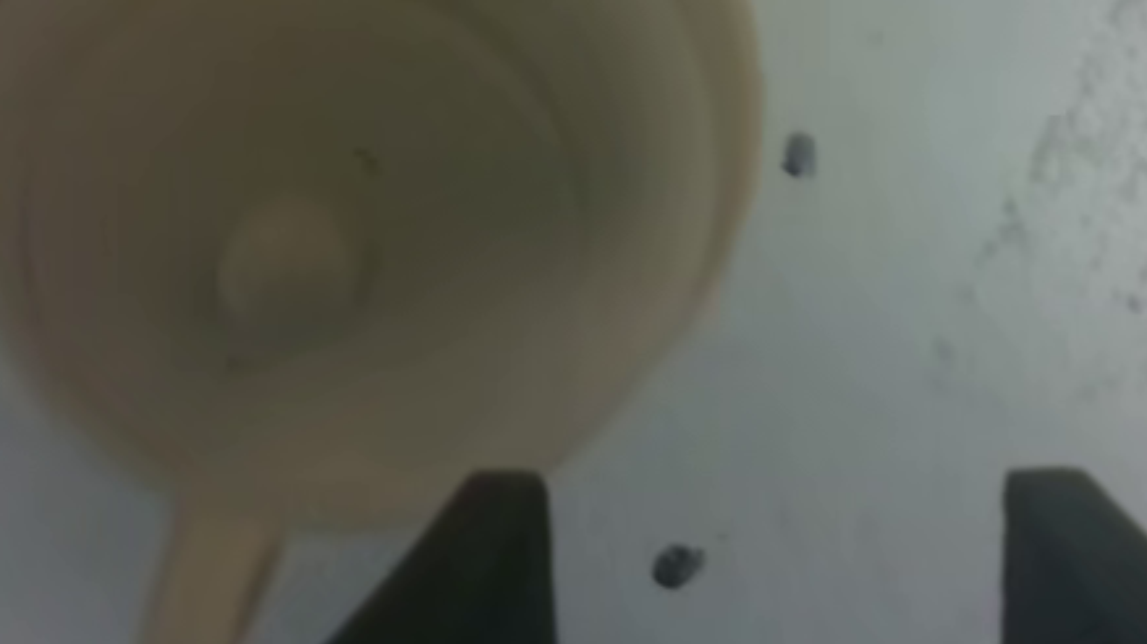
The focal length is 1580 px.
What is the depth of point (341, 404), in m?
0.18
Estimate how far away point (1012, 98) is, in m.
0.23
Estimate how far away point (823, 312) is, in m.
0.24
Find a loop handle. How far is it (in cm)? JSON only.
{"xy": [202, 611], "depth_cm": 19.1}
